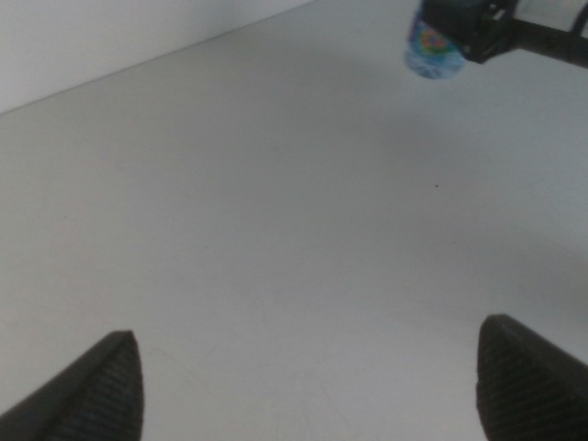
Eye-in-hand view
**farther from camera: the surface at 393,97 than the surface at 377,422? (Y/N)**
Y

**Estimate how far the surface at 436,175 lies from the surface at 124,212 in the physical scene.**
about 29.9 centimeters

**Checking: how far is the surface at 43,423 from the surface at 202,293?**
about 37.0 centimeters

**How far is the surface at 393,97 away from the surface at 377,422?**
about 38.4 centimeters

**Hey, which is nearer the camera, the surface at 43,423 or the surface at 202,293?**
the surface at 43,423

**For the surface at 553,275 and the surface at 436,175, whose distance to the camera is larger?**
the surface at 436,175

**How far off is the surface at 124,212 from whoever took this picture?**
about 50.8 centimeters

